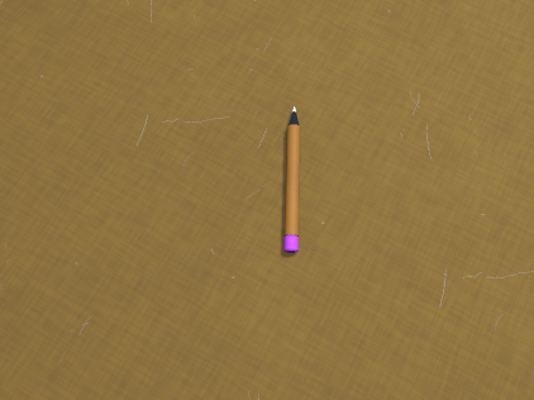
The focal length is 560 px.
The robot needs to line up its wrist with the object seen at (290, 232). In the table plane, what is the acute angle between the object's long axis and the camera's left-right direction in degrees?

88 deg

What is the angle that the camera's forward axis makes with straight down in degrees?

18 deg

